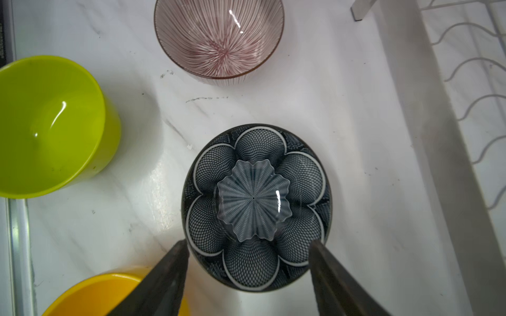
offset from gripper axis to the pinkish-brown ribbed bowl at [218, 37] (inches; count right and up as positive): -1.1, 4.1
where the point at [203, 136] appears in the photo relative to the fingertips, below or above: above
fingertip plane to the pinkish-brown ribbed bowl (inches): 6.8
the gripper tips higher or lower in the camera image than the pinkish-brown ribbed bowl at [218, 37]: lower
